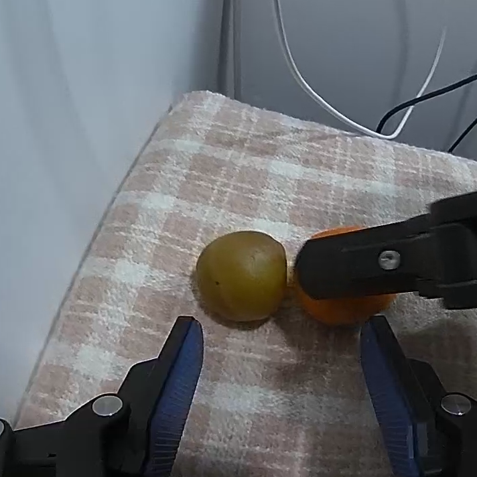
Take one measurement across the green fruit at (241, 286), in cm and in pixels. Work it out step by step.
Real size ≈ 3.1 cm
Edge pixels: (241, 231), (241, 321)
Apparent size = 321 − 231 = 90 px
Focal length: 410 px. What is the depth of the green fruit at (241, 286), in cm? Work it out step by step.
Distance = focal length × real size ÷ apparent size = 410 × 3.1 ÷ 90 = 14.1 cm
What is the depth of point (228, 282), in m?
0.133
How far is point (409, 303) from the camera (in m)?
0.162
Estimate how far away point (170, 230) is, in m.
0.166
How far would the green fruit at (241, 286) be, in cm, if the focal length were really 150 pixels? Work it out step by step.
Distance = focal length × real size ÷ apparent size = 150 × 3.1 ÷ 90 = 5.2 cm
